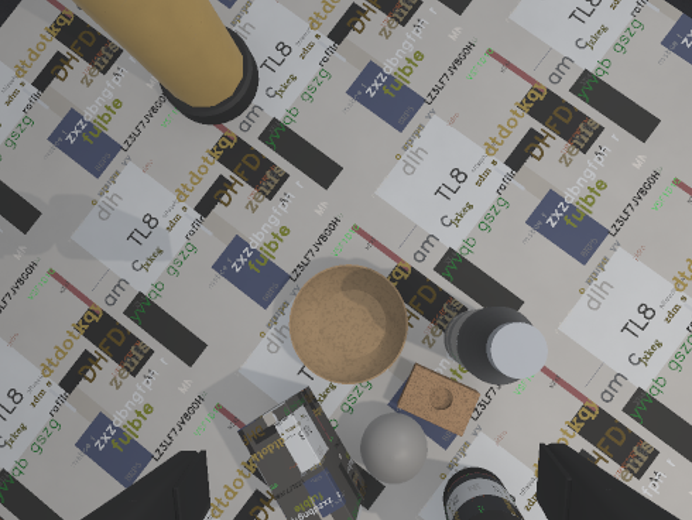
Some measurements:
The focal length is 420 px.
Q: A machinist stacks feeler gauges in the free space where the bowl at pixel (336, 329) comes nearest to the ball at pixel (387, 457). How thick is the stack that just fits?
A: ~3 cm
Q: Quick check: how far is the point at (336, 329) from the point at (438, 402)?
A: ~11 cm
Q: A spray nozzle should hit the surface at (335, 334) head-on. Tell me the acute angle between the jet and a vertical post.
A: ~0 degrees
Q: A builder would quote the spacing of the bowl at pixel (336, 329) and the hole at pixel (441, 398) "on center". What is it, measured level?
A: ~10 cm
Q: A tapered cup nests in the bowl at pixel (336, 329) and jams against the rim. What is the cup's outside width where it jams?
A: ~10 cm
